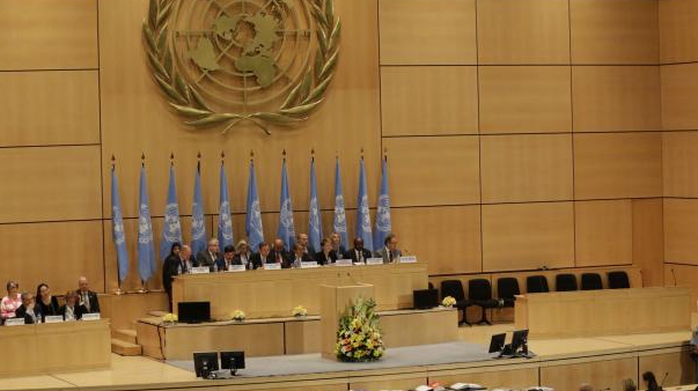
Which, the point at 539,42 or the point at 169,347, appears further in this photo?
the point at 539,42

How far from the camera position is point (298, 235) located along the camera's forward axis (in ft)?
74.3

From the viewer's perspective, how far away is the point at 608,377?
19646 mm

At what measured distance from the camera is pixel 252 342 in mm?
19612

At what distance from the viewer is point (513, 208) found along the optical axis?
23953mm

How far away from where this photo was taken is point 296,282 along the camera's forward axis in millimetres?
20430

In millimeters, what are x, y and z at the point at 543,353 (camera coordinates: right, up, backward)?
(2594, -2108, -19334)

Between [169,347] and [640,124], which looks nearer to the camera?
[169,347]

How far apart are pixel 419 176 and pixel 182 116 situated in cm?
402

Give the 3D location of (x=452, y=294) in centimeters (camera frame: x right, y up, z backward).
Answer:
(163, -157, -2293)

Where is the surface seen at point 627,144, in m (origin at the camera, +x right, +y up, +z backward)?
(4.73, 0.87, -24.65)

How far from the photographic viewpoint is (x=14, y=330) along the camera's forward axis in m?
18.1

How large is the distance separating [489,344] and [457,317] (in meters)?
1.09

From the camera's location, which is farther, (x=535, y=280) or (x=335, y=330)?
(x=535, y=280)

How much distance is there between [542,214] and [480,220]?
111cm

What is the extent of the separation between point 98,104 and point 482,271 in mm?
6827

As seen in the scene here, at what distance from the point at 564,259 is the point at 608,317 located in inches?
124

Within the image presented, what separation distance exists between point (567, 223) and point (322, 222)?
14.2 feet

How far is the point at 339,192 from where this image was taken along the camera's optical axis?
2266 cm

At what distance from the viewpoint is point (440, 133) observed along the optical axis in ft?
76.9

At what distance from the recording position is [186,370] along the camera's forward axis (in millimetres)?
18296
